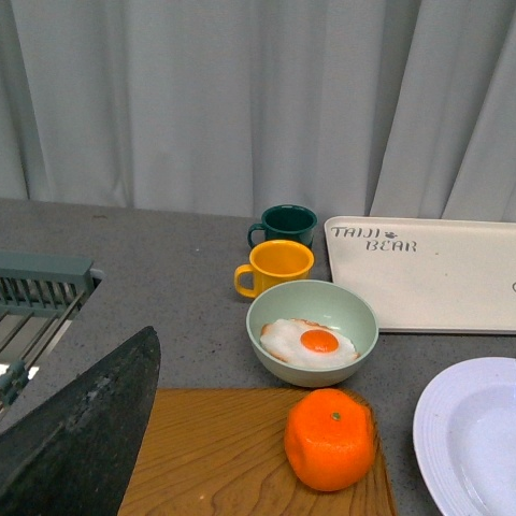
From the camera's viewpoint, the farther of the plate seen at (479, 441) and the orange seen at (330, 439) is the plate.
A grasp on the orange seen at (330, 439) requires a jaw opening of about 7.0cm.
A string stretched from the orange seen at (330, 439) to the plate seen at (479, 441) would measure 16.5cm.
